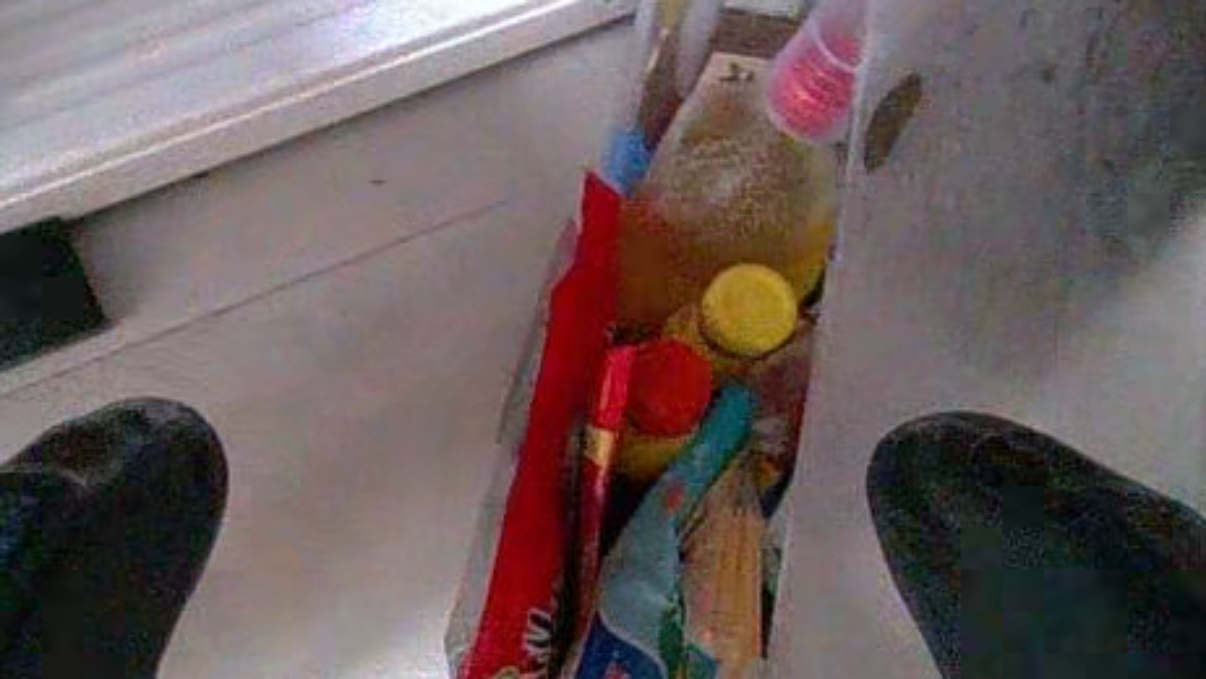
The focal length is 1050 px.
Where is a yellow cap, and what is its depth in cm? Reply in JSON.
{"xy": [747, 314], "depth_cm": 38.9}
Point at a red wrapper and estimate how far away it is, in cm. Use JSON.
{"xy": [507, 667], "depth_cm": 33.4}
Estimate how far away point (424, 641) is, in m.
0.614
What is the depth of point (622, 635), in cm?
33.4
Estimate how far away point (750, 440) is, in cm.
38.1
